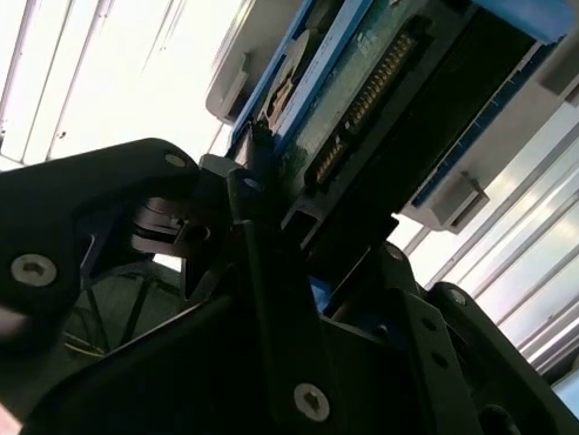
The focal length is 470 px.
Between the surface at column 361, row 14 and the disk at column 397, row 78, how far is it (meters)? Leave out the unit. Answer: 0.039
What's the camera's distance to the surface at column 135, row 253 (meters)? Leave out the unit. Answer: 0.106
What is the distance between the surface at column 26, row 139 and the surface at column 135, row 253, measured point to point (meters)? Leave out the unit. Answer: 0.280
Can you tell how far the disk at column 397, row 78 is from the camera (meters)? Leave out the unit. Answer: 0.101
